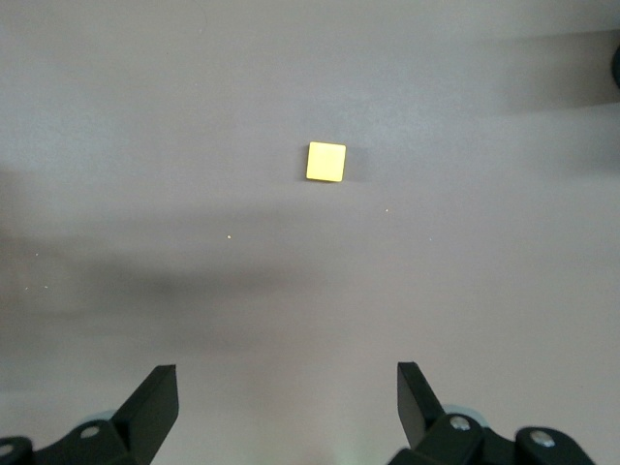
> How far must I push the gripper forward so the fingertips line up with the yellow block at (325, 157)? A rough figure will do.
Around 37 cm to go.
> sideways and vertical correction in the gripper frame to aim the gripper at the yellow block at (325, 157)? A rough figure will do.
Shift 3 cm to the right and 12 cm up.
